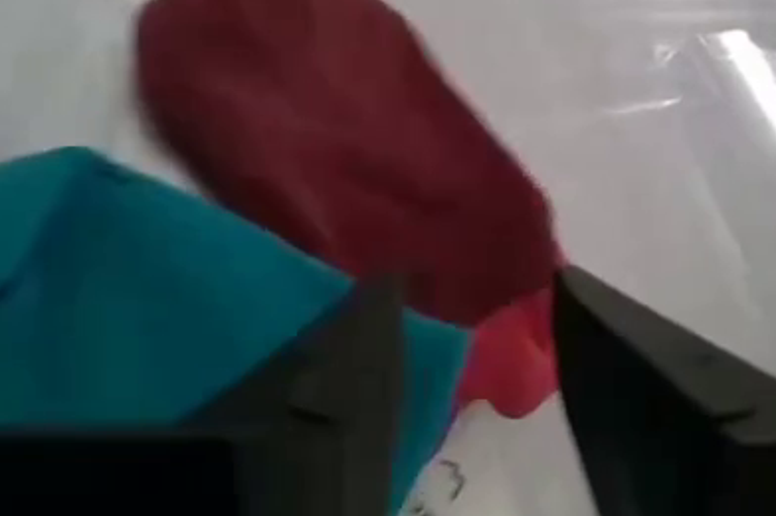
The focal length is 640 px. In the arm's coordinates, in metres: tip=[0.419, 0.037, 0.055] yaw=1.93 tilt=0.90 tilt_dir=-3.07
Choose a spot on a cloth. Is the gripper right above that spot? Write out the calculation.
Cloth: pixel (311, 117)
Where the gripper would land: (380, 369)
Gap right in the image ≈ -0.024 m
Gap up in the image ≈ 0.066 m
Image right, in the arm's axes = (cos(yaw), sin(yaw)) = (cos(1.93), sin(1.93)) = (-0.352, 0.936)
Image up, in the arm's axes = (-sin(yaw), cos(yaw)) = (-0.936, -0.352)
Move = gap right × image right + gap up × image up = -0.024 × (-0.352, 0.936) + 0.066 × (-0.936, -0.352) = (-0.053, -0.046) m
New position = tip + move = (0.419, 0.037) + (-0.053, -0.046) = (0.366, -0.009) m
Distance to move = √((-0.053)² + (-0.046)²) = 0.070 m
Lined up (within 0.02 m)? 0.070 ≥ 0.02, so no
